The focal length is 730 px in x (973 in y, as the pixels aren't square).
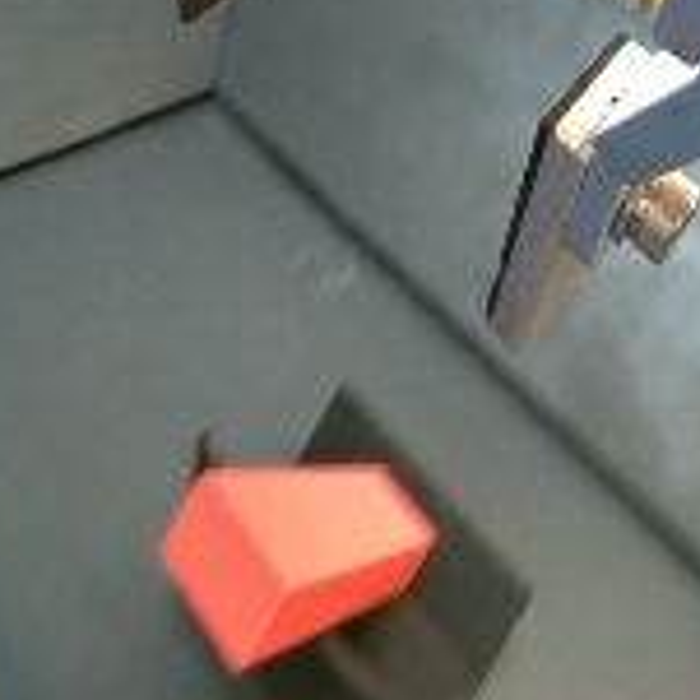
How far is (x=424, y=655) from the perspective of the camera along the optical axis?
34.3 cm

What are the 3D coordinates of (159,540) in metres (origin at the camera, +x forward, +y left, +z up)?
(0.348, 0.091, -0.068)

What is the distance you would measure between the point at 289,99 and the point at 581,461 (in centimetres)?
28.6

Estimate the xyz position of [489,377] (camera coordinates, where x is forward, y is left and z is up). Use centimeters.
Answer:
(47.4, -8.8, -1.3)

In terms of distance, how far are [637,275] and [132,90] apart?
0.361 meters

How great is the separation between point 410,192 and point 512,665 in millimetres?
246

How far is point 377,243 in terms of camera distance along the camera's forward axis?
0.509 metres

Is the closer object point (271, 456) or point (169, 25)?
point (271, 456)

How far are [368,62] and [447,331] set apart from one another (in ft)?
0.543

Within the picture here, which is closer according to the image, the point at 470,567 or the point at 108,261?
the point at 470,567

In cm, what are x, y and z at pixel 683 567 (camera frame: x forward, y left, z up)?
(42.5, -18.6, -9.0)

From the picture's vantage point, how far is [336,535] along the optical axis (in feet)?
0.891

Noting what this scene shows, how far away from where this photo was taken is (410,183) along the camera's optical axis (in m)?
0.508

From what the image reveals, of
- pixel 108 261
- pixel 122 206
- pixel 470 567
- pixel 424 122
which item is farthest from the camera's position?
pixel 424 122

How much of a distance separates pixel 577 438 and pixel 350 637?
0.186 metres

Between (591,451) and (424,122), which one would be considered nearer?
(591,451)

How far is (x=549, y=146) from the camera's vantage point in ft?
0.355

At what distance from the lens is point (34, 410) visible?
37.0 centimetres

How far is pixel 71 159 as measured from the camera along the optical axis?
0.492m

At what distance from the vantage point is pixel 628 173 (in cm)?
10.4

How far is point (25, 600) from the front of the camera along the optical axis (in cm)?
31.4

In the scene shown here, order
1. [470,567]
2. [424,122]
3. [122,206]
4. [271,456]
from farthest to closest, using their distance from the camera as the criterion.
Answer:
[424,122] → [122,206] → [271,456] → [470,567]

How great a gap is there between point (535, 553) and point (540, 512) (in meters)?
0.024
